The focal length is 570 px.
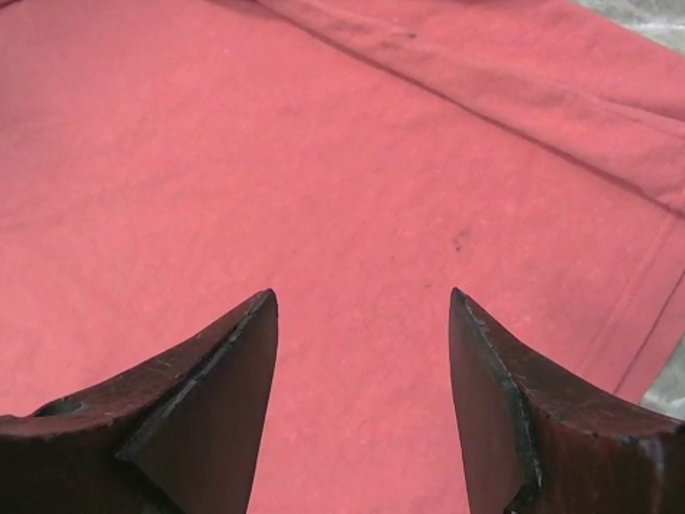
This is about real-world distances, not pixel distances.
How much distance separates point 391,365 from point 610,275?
121 millimetres

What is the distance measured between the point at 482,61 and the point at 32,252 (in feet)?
0.96

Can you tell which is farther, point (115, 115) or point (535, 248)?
point (115, 115)

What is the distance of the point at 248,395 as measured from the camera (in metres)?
0.12

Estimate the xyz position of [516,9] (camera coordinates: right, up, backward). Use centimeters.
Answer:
(9.2, 13.1, -29.1)

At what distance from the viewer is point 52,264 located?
1.178ft

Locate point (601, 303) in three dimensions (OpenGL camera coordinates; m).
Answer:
(0.130, -0.023, -0.278)

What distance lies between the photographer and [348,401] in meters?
0.31

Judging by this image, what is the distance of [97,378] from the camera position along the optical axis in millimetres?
347

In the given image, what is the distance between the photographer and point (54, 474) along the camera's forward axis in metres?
0.05

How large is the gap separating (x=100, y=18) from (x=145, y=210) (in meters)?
0.13

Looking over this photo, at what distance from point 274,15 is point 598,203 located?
21.0cm

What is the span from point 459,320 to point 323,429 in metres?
0.20

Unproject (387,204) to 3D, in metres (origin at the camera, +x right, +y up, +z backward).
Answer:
(0.025, 0.028, -0.308)

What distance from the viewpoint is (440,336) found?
297mm

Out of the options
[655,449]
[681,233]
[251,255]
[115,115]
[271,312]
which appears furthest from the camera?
[115,115]

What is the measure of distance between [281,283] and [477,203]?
115 mm

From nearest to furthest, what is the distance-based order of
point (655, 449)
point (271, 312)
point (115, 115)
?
point (655, 449) → point (271, 312) → point (115, 115)

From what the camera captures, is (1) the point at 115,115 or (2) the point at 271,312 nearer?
(2) the point at 271,312

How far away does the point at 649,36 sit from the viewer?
11.03 inches

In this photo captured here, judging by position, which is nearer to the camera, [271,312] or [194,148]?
[271,312]

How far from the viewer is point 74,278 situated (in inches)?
13.97

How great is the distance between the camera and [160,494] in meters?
0.08
